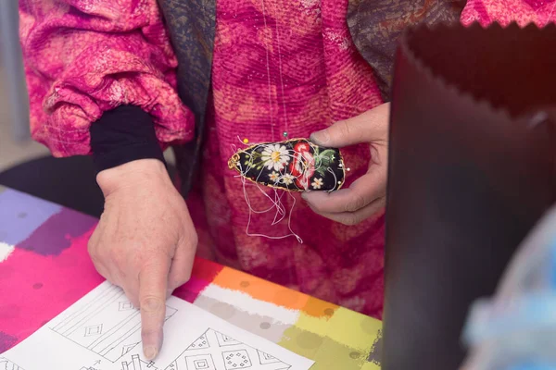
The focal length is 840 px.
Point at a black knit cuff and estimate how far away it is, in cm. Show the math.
Location: (123, 138)
Opposite edges: (91, 145), (154, 130)
Apparent span = sqrt((154 - 91)^2 + (145 - 130)^2) = 65 px
True span: about 5.9 cm
Distance = focal length * true span / apparent span = 840 * 5.9 / 65 = 76.2 cm
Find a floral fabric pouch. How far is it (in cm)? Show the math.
Location: (291, 166)
Opposite edges: (230, 160), (344, 170)
Apparent span = sqrt((344 - 230)^2 + (170 - 160)^2) = 114 px
True span: about 9.6 cm
Distance = focal length * true span / apparent span = 840 * 9.6 / 114 = 70.7 cm
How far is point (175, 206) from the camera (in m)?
0.743
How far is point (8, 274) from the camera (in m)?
0.734
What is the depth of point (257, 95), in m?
0.783
